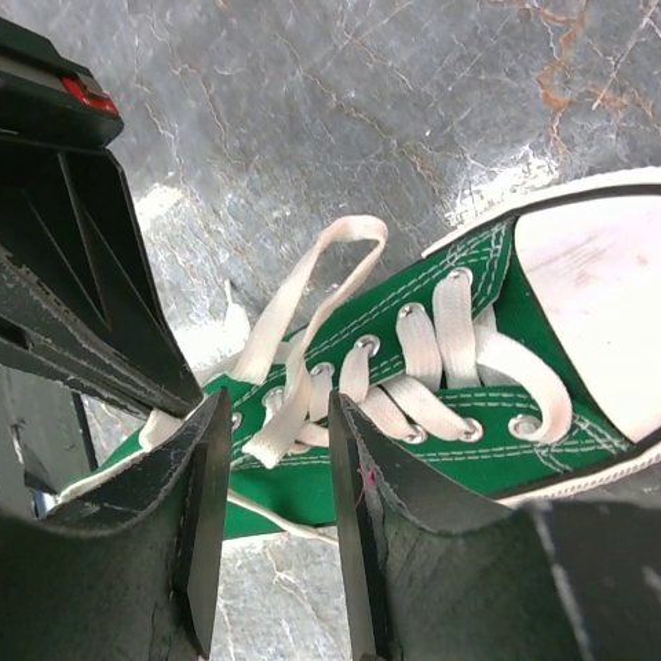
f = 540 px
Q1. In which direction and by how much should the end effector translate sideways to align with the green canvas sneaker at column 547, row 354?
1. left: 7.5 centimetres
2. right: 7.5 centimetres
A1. 2

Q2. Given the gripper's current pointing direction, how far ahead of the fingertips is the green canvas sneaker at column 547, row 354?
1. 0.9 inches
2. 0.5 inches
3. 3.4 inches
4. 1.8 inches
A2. 2

